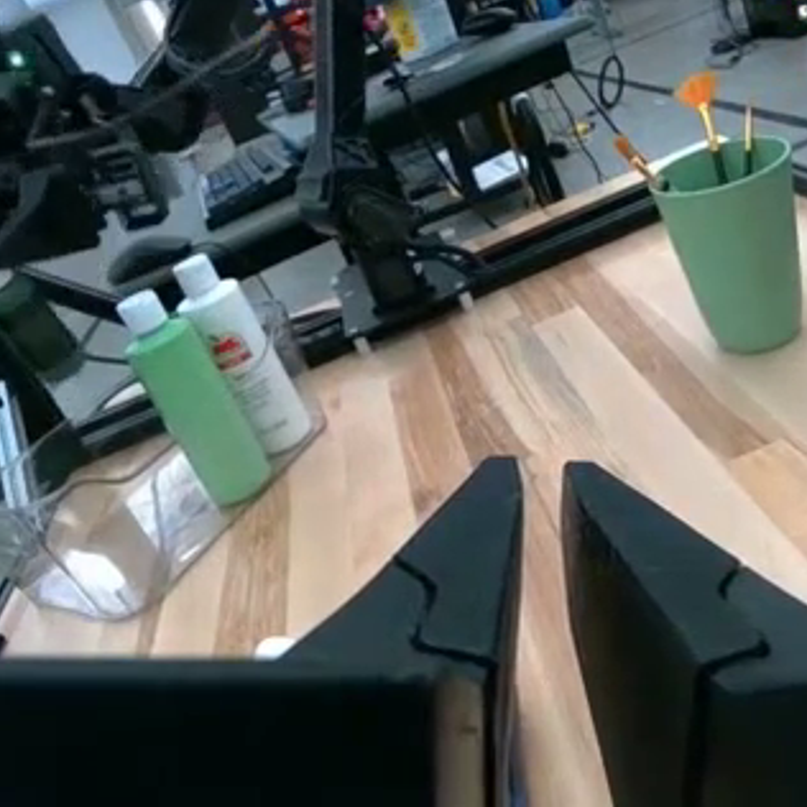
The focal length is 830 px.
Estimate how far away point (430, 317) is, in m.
0.80
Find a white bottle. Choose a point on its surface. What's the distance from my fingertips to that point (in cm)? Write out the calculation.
Where the fingertips would meet: at (549, 495), depth ≈ 10.9 cm
White bottle: at (218, 310), depth ≈ 59.9 cm
Ahead = object depth − fingertip depth = 59.9 − 10.9 = 49.0 cm
Right of the fingertips ≈ -19.2 cm
Down from the fingertips ≈ -5.0 cm
Total distance = √(ahead² + right² + down²) = √(49.0² + (-19.2)² + (-5.0)²) = 52.9 cm
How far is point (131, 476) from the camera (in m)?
0.72
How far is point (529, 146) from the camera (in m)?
2.99
